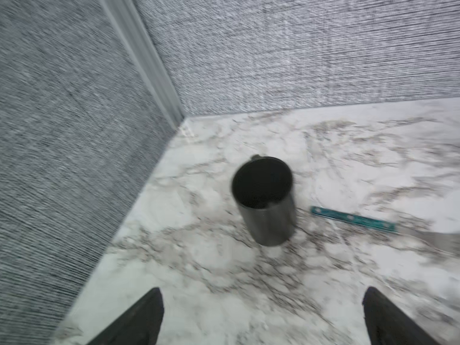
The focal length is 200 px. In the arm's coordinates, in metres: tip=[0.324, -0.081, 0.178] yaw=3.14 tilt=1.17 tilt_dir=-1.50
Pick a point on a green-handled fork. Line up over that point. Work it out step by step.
Green-handled fork: pixel (456, 244)
Where the gripper would land: (283, 333)
Gap right in the image ≈ 0.220 m
Gap up in the image ≈ 0.081 m
Image right, in the arm's axes = (cos(yaw), sin(yaw)) = (cos(3.14), sin(3.14)) = (-1.000, 0.002)
Image up, in the arm's axes = (-sin(yaw), cos(yaw)) = (-0.002, -1.000)
Move = gap right · image right + gap up · image up = 0.220 · (-1.000, 0.002) + 0.081 · (-0.002, -1.000) = (-0.220, -0.081) m
Goal = tip + move = (0.324, -0.081) + (-0.220, -0.081) = (0.104, -0.162) m
Length of the move = √((-0.220)² + (-0.081)²) = 0.234 m
Lined up already (within 0.02 m)? 0.234 ≥ 0.02, so no
